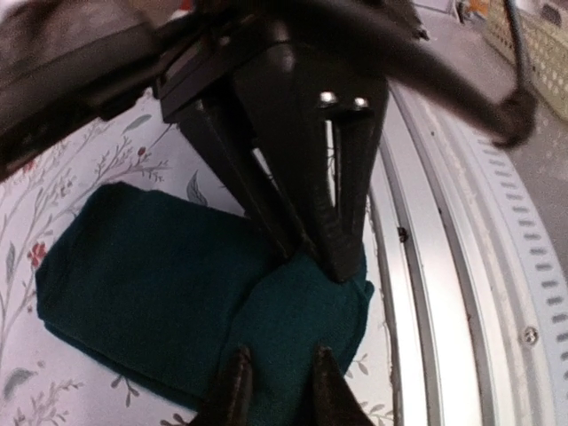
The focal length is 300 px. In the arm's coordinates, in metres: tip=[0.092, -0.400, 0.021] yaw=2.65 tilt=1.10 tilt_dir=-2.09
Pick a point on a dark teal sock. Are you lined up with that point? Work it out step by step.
Dark teal sock: at (156, 283)
Spot straight below the gripper: (282, 361)
Offset right in the image ≈ -0.053 m
Offset up in the image ≈ 0.032 m
Image right, in the arm's axes = (cos(yaw), sin(yaw)) = (cos(2.65), sin(2.65)) = (-0.882, 0.472)
Image up, in the arm's axes = (-sin(yaw), cos(yaw)) = (-0.472, -0.882)
Move = offset right * image right + offset up * image up = -0.053 * (-0.882, 0.472) + 0.032 * (-0.472, -0.882) = (0.032, -0.053) m
Goal = tip + move = (0.092, -0.400) + (0.032, -0.053) = (0.124, -0.453) m
Length of the move = sqrt(0.032^2 + (-0.053)^2) = 0.062 m
Lined up (within 0.02 m)? 0.062 >= 0.02, so no
